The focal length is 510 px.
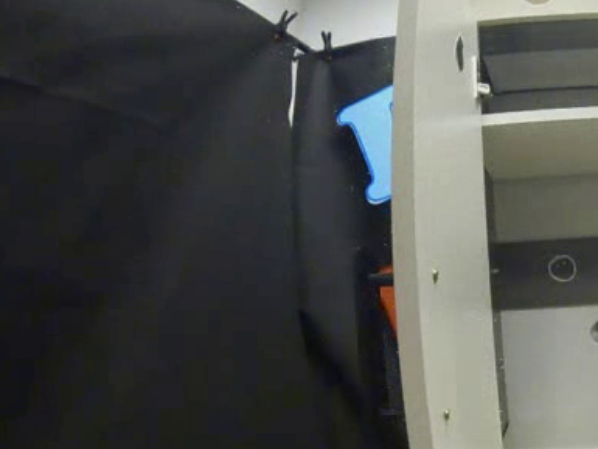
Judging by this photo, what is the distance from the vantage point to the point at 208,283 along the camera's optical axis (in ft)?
3.192

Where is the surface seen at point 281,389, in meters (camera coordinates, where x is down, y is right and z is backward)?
(0.394, -0.059, -1.062)

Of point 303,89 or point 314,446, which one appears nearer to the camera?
point 314,446

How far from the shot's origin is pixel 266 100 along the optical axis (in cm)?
117.4

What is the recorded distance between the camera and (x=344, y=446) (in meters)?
1.146

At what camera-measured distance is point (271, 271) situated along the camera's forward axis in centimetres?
111.7

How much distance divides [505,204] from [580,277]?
0.169 metres

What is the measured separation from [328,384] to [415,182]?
992 millimetres

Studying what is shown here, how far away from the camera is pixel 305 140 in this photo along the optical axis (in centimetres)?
126.0

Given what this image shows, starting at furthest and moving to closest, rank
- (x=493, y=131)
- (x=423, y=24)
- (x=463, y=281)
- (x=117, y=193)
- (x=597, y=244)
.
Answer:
(x=117, y=193) → (x=597, y=244) → (x=493, y=131) → (x=463, y=281) → (x=423, y=24)

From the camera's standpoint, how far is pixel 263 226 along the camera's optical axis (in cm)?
112.1

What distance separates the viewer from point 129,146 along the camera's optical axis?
86.9 centimetres

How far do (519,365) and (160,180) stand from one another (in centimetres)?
72.2

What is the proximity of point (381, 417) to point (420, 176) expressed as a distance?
996mm

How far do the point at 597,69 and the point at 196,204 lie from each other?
750mm

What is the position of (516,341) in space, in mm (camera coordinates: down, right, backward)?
(198, 316, -675)

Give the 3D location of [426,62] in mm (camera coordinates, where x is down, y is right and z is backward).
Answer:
(-125, 76, -320)

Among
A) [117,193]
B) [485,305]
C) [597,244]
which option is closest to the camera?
[485,305]

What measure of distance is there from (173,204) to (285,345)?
0.433 meters

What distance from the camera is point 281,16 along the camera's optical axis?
1.215m

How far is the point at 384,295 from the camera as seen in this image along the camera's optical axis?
1.150 meters

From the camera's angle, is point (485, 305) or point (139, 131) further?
point (139, 131)
